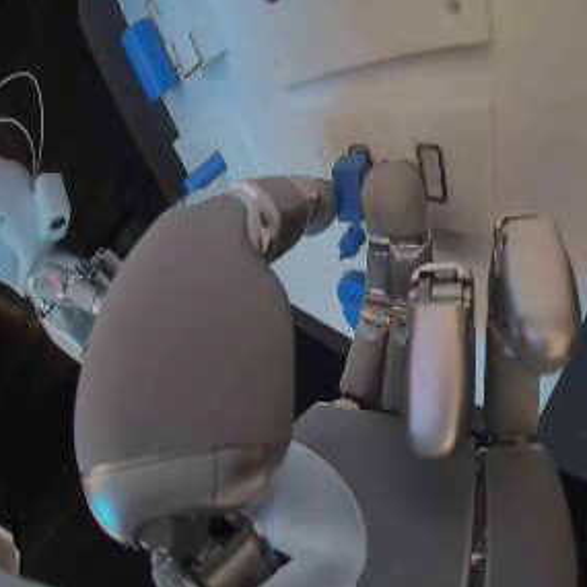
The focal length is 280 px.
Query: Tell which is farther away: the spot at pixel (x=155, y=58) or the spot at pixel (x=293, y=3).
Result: the spot at pixel (x=155, y=58)
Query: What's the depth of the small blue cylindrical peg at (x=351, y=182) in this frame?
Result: approx. 120 mm
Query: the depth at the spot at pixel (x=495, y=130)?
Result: approx. 78 mm
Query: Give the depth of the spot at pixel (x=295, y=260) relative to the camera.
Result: approx. 275 mm
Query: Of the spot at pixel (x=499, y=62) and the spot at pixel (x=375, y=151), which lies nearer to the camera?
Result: the spot at pixel (x=499, y=62)
